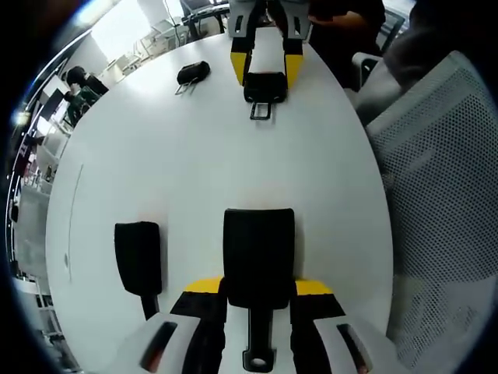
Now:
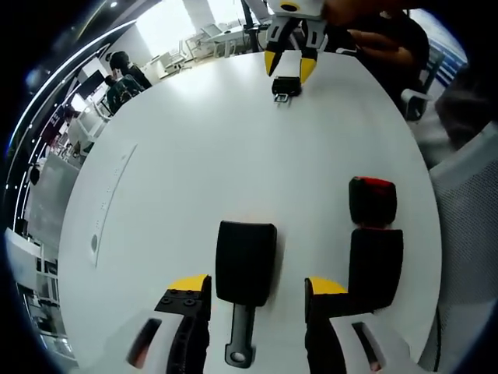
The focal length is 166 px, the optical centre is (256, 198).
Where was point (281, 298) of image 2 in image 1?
[173, 291]
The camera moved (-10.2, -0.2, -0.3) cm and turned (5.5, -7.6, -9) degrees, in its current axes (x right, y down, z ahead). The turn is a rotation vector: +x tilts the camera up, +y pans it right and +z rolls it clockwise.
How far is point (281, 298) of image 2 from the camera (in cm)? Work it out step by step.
Match in image 1: (173, 291)
Lens distortion: too large to triangulate
Depth ≈ 13.6 cm
